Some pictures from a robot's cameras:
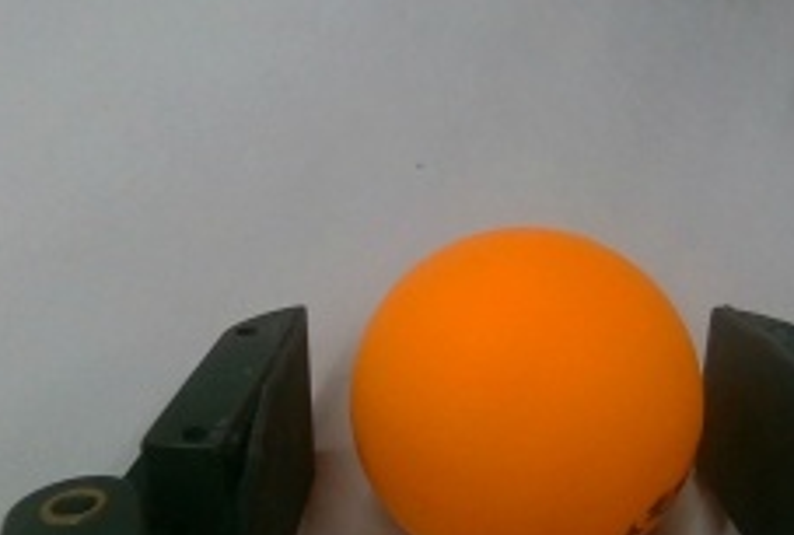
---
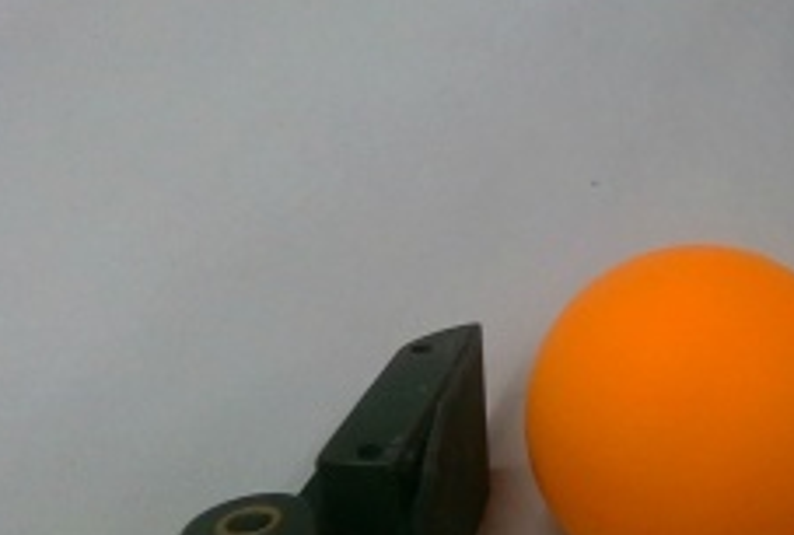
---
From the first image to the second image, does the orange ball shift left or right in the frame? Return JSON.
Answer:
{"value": "right"}
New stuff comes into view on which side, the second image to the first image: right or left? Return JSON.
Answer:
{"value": "right"}
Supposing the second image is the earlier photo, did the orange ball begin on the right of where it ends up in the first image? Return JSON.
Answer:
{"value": "yes"}
